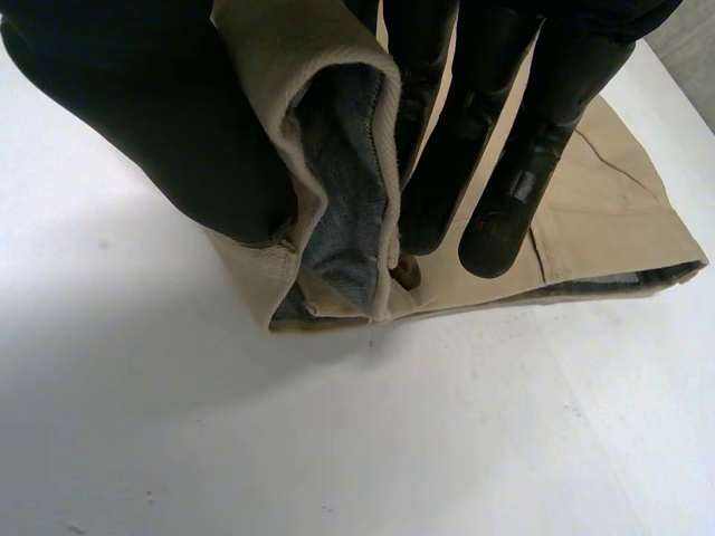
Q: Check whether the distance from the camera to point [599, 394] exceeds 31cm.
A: No.
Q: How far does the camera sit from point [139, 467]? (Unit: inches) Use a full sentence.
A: The distance from the camera to point [139, 467] is 5.0in.
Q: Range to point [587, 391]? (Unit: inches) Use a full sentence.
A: The distance between the lens and point [587, 391] is 8.7in.
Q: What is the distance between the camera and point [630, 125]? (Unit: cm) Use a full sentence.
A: Point [630, 125] appears at a camera distance of 41.8cm.
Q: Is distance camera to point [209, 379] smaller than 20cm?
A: Yes.
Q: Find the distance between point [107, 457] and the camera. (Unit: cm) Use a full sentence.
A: Point [107, 457] sits 12.5cm from the camera.
